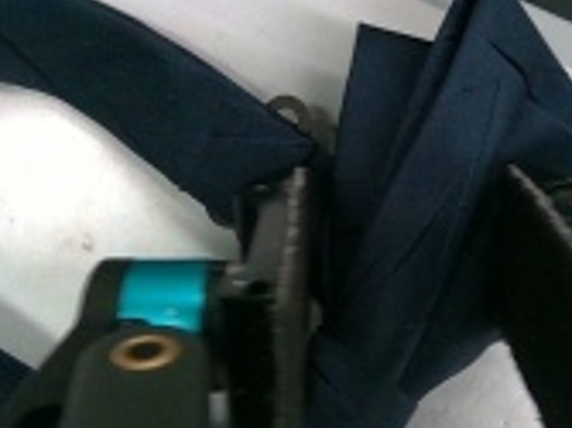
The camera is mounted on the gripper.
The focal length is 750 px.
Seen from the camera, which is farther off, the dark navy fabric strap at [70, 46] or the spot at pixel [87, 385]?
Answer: the dark navy fabric strap at [70, 46]
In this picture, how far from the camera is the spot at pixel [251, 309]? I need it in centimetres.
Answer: 6.6 centimetres
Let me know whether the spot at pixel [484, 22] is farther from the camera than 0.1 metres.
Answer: no
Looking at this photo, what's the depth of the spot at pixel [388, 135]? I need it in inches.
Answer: 3.6 inches
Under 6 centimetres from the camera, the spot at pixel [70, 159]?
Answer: no
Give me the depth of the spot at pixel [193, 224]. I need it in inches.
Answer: 4.5 inches
